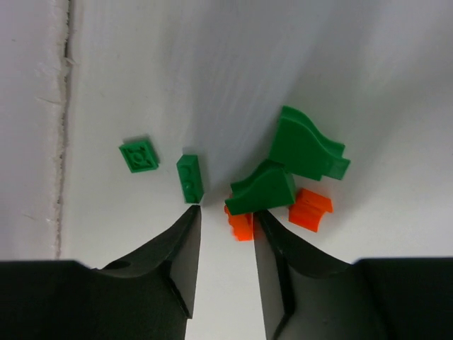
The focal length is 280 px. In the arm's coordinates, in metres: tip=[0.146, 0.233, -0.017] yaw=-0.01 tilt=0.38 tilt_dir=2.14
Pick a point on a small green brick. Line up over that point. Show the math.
Small green brick: pixel (187, 166)
Going straight down, the gripper lands at: (226, 213)
Error right in the image ≈ -0.018 m
Error up in the image ≈ 0.030 m
Image right, in the arm's axes = (cos(yaw), sin(yaw)) = (cos(-0.01), sin(-0.01)) = (1.000, -0.010)
Image up, in the arm's axes = (-sin(yaw), cos(yaw)) = (0.010, 1.000)
Move = error right × image right + error up × image up = -0.018 × (1.000, -0.010) + 0.030 × (0.010, 1.000) = (-0.018, 0.030) m
Goal = tip + move = (0.146, 0.233) + (-0.018, 0.030) = (0.128, 0.263) m
Distance to move = √((-0.018)² + 0.030²) = 0.035 m
Lined up before moving (within 0.02 m)? 0.035 ≥ 0.02, so no
